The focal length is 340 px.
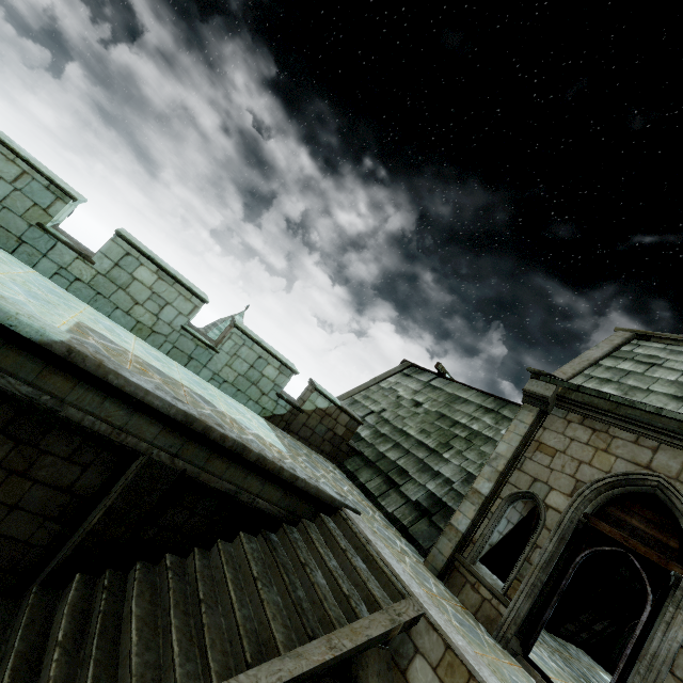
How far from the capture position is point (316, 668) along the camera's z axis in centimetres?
394

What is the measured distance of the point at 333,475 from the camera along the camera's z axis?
9.38m

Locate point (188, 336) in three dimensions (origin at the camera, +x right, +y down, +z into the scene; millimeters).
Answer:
(-3794, -119, 8461)

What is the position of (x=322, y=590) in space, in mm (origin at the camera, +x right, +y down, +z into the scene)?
(-278, 3711, 5086)

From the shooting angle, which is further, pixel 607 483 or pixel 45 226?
pixel 45 226

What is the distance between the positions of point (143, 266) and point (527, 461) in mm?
9450

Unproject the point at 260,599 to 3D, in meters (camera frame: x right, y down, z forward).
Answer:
(-1.13, 3.62, 4.80)

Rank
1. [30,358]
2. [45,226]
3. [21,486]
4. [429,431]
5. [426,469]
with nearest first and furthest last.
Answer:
[30,358] → [21,486] → [45,226] → [426,469] → [429,431]

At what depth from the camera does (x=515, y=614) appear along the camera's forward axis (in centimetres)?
588

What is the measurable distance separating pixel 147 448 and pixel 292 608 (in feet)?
10.1

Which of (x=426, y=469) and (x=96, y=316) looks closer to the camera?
(x=96, y=316)

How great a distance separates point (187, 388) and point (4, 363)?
9.65 ft

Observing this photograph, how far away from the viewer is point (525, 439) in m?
7.50

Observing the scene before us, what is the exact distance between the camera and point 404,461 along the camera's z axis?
1088 centimetres

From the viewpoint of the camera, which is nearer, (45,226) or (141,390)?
(141,390)

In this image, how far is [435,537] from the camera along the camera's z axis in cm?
823

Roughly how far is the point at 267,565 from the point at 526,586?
4.52m

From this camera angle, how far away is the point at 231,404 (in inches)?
328

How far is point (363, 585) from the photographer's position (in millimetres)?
5262

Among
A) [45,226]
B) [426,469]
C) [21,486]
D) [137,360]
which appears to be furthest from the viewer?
[426,469]

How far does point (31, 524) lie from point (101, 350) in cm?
249

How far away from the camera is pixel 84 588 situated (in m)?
4.70

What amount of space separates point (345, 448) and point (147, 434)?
24.7 feet
